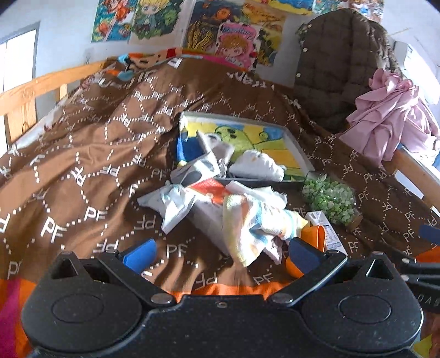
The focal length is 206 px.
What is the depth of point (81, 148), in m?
0.27
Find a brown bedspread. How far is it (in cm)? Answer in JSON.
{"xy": [91, 154], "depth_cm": 28.9}
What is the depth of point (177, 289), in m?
0.24
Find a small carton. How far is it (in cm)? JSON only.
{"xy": [327, 228], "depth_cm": 35.1}
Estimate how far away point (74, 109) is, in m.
0.43
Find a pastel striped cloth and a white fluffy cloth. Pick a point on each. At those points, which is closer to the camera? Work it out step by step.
Pastel striped cloth: pixel (253, 220), depth ≈ 28.6 cm
White fluffy cloth: pixel (258, 164), depth ≈ 45.8 cm
Depths: 28.6 < 45.8
Answer: pastel striped cloth
